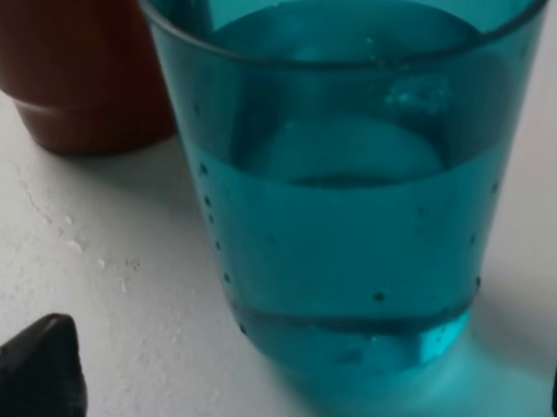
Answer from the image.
From the hand's current position, the red cup at (69,43) is to the left.
Aiming the end effector at the red cup at (69,43) requires, in the camera image, a move up.
